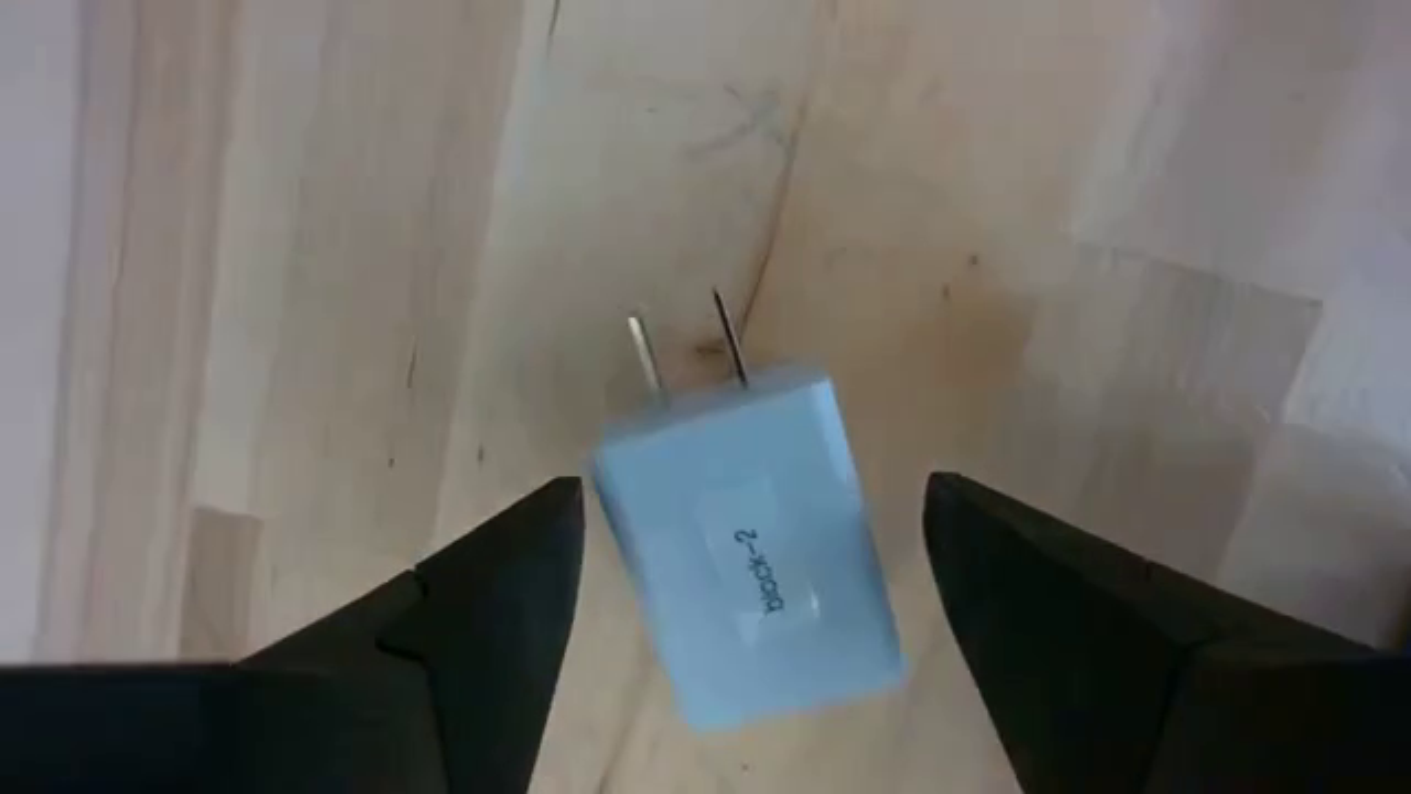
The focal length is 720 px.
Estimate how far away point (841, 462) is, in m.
0.10
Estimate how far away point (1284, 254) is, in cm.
11.2
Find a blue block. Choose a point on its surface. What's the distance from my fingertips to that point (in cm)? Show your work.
Where the fingertips would meet: pixel (771, 512), depth ~ 10.9 cm
Blue block: pixel (722, 473), depth ~ 10.0 cm
Forward = object depth - fingertip depth = 10.0 - 10.9 = -0.9 cm
Right of the fingertips ~ -0.8 cm
Down from the fingertips ~ -0.7 cm
Distance = sqrt(forward**2 + right**2 + down**2) = sqrt((-0.9)**2 + (-0.8)**2 + (-0.7)**2) = 1.4 cm
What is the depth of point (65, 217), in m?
0.12
